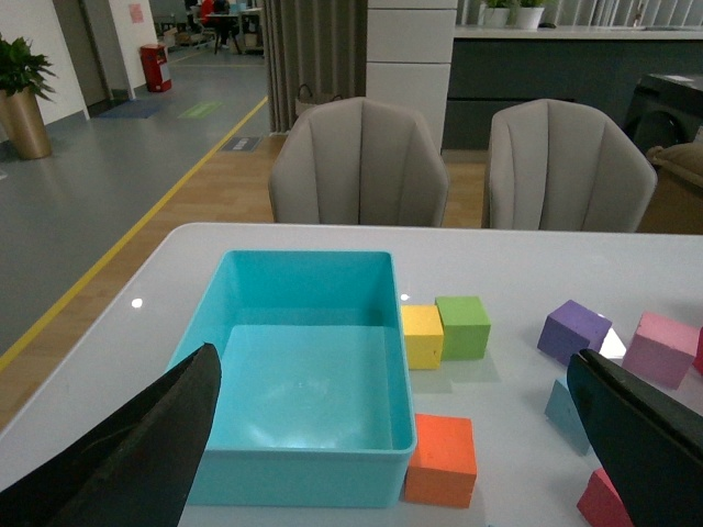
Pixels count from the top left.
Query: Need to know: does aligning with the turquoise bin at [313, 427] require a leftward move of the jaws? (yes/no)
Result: Yes
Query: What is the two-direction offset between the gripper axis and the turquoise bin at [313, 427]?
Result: Left by 2.0 in, then down by 12.8 in
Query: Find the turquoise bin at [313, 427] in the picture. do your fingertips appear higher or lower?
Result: Higher
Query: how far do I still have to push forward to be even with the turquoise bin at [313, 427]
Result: 10.1 in
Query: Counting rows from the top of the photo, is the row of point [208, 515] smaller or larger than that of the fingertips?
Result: Larger
